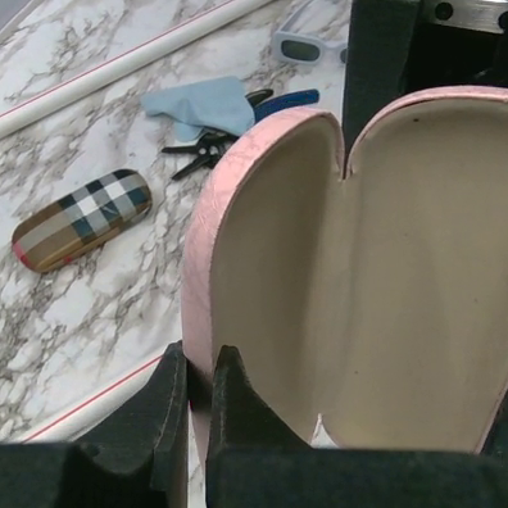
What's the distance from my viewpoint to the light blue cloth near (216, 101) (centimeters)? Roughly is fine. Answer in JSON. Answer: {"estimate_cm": 63}
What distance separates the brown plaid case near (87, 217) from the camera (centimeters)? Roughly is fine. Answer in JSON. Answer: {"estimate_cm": 53}
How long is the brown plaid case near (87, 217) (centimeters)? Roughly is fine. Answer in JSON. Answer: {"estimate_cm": 16}
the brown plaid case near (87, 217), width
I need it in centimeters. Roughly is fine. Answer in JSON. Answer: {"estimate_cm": 6}
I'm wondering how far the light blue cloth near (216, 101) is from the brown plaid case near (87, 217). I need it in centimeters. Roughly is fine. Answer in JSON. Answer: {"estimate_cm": 23}
